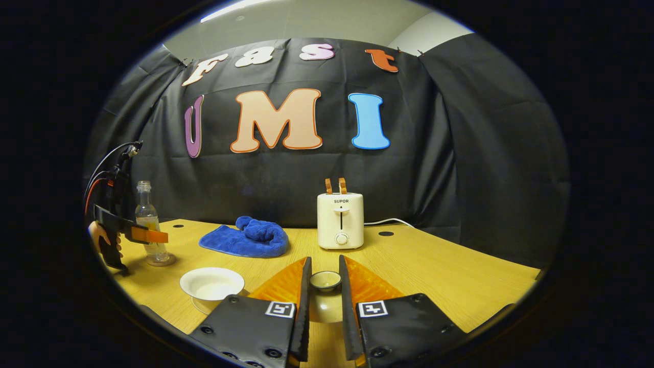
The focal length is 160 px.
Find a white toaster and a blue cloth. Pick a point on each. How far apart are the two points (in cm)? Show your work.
White toaster: at (339, 206), depth ≈ 45.2 cm
Blue cloth: at (259, 238), depth ≈ 46.4 cm
Offset in the image plane ≈ 27.5 cm
Depth offset = 46.4 - 45.2 = 1.2 cm
Straight-line distance = sqrt(offset in the image plane^2 + depth offset^2) = sqrt(27.5^2 + 1.2^2) = 27.5 cm
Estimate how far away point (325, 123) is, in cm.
67.9
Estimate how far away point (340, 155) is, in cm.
69.6
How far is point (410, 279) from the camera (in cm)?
24.8
